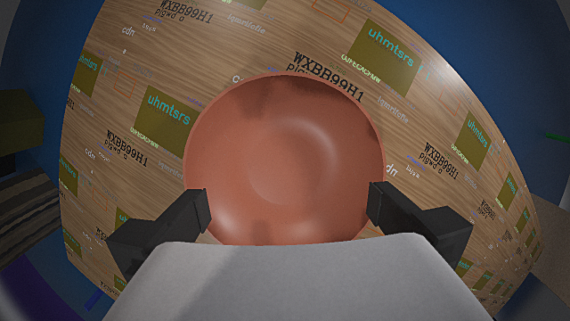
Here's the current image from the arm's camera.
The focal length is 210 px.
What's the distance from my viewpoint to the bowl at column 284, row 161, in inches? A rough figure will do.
8 inches.
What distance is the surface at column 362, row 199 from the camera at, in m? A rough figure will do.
0.19 meters.
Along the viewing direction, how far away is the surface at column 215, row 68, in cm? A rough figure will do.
19 centimeters.
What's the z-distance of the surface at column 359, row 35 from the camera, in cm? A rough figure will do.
18 centimeters.
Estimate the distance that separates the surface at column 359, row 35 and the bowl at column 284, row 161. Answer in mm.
154 millimeters.
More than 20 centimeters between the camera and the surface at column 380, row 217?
Nope.
